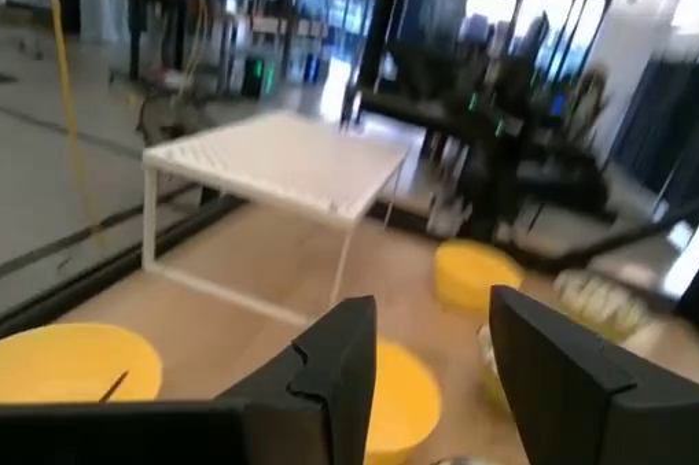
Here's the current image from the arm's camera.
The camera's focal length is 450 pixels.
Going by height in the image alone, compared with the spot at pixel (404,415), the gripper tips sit higher.
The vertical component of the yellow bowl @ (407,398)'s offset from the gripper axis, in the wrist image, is 0.215 m down.
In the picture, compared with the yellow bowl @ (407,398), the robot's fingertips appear higher.
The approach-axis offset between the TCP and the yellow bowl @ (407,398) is 0.210 m.
